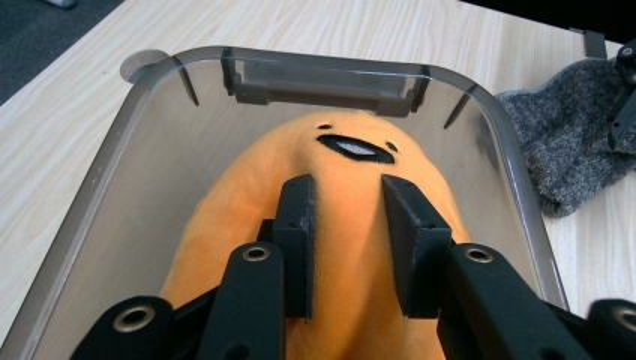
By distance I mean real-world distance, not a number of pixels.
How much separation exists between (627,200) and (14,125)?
528 mm

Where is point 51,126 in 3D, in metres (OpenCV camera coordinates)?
(-0.232, -0.047, 0.282)

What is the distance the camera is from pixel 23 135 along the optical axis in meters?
0.276

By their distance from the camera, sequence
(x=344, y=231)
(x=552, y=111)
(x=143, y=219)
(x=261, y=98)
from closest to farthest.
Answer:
(x=344, y=231), (x=143, y=219), (x=261, y=98), (x=552, y=111)

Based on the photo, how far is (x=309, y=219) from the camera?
83mm

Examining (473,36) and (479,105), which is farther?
(473,36)

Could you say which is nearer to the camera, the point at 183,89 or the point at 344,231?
the point at 344,231

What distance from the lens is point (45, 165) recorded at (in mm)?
263

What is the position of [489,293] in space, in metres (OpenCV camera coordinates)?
(0.032, 0.021, 0.060)

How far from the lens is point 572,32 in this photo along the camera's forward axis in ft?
1.246

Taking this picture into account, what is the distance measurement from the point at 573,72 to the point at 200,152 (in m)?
0.321

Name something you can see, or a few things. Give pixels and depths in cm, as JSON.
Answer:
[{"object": "plush", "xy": [248, 203], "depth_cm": 11.7}]

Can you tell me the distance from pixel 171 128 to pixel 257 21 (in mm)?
255

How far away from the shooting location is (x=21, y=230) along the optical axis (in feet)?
0.775

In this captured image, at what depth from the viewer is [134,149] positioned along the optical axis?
0.131 meters

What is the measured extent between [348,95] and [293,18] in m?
0.249

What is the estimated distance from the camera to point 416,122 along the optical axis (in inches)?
6.75

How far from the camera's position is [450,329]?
7.2 cm
